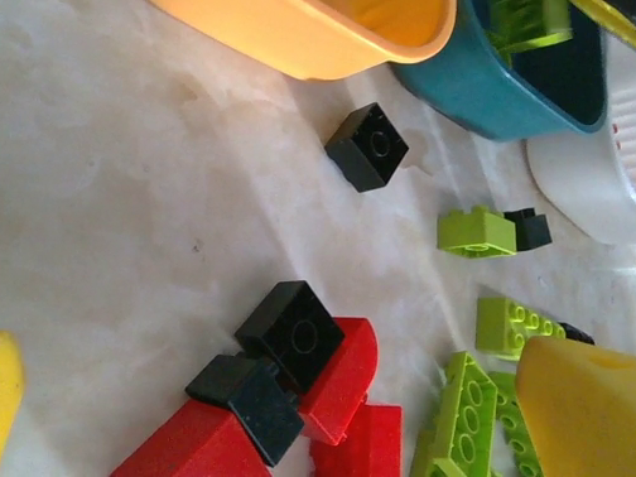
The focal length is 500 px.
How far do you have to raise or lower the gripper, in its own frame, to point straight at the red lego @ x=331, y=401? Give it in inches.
Down by 3.5 in.
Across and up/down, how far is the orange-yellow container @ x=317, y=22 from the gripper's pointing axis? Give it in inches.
Right by 0.7 in / up by 1.7 in.
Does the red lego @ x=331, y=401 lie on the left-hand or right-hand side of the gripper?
Right.
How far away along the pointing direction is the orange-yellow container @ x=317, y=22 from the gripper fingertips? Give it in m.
0.124 m.
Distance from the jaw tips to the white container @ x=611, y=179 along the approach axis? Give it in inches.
8.9 in.
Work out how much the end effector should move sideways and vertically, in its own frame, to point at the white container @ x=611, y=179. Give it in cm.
Right by 22.8 cm / down by 7.2 cm.
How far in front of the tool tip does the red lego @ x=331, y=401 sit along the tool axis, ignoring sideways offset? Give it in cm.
6.4 cm.
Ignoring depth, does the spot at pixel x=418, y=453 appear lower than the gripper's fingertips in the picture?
Yes.
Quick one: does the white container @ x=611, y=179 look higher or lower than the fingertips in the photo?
Higher.
